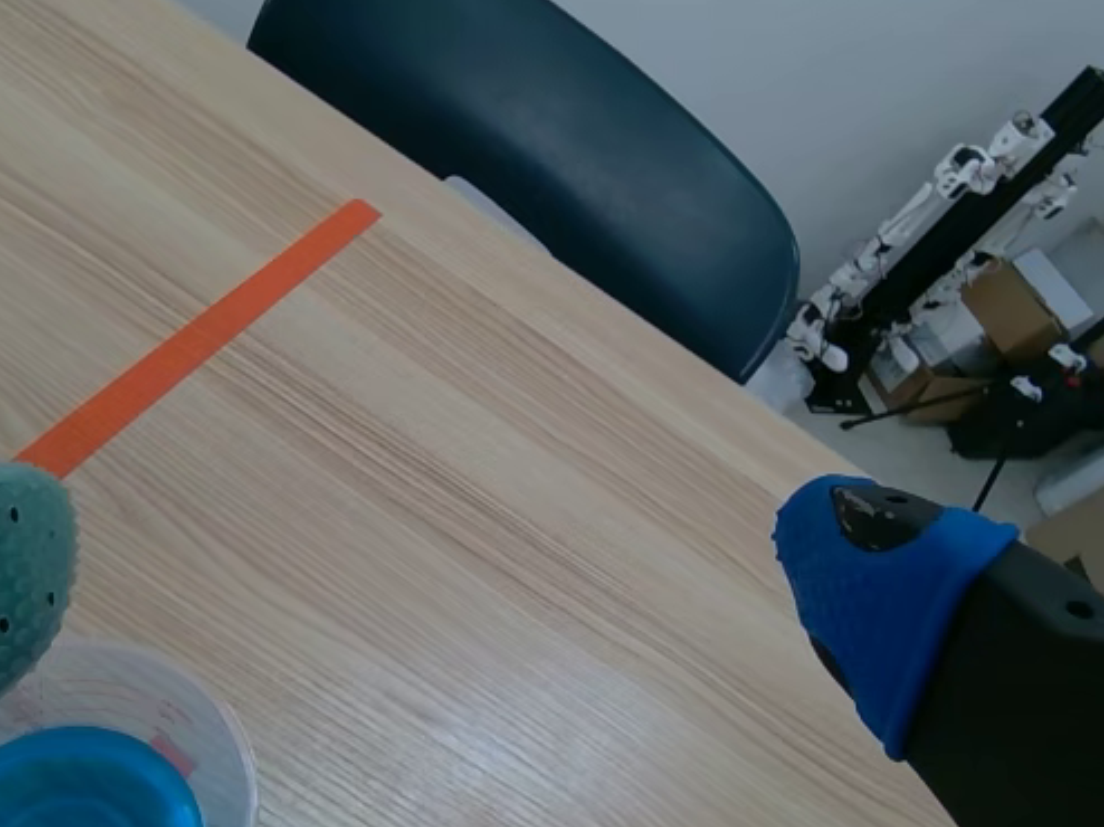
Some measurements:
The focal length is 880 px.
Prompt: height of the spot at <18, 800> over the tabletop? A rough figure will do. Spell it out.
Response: Five centimetres.

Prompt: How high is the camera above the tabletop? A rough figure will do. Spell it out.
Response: Thirty-three centimetres.

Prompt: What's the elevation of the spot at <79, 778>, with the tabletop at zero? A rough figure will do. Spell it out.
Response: Five centimetres.

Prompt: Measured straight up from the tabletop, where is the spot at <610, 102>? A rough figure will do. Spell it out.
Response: Six centimetres.

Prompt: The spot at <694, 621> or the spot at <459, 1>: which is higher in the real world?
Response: The spot at <459, 1>.

